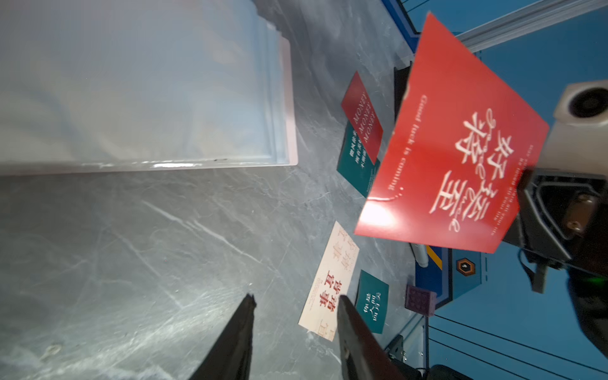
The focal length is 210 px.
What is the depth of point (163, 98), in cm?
15.6
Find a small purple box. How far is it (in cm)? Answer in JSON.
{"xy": [421, 300], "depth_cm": 52.6}
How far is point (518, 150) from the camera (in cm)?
14.2
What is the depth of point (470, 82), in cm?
10.6
